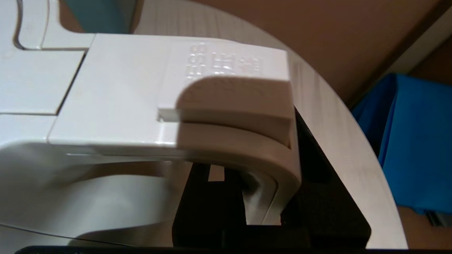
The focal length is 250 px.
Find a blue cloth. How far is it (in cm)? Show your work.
Location: (421, 116)
Edges: (419, 80), (419, 209)
Apparent size = 209 - 80 = 129 px
Actual size ≈ 25.0 cm
Depth = focal length · actual size / apparent size = 250 · 25.0 / 129 = 48.4 cm
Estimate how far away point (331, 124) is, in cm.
27.3
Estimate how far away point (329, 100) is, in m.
0.29
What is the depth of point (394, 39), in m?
0.50
